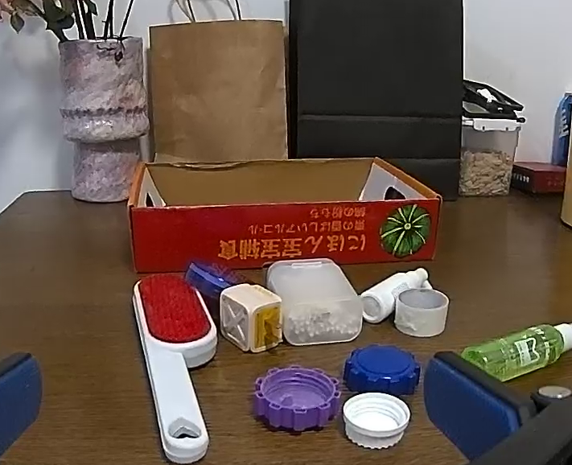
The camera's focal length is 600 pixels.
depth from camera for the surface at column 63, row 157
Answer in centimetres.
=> The surface at column 63, row 157 has a depth from the camera of 96.0 centimeters.
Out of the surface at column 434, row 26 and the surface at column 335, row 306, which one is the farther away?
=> From the camera's viewpoint, the farther of the surface at column 434, row 26 and the surface at column 335, row 306 is the surface at column 434, row 26.
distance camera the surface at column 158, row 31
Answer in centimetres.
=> The z-distance from the camera to the surface at column 158, row 31 is 88.9 centimeters.
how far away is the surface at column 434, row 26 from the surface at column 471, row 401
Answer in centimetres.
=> The real-world distance between the surface at column 471, row 401 and the surface at column 434, row 26 is approximately 82.8 centimeters.
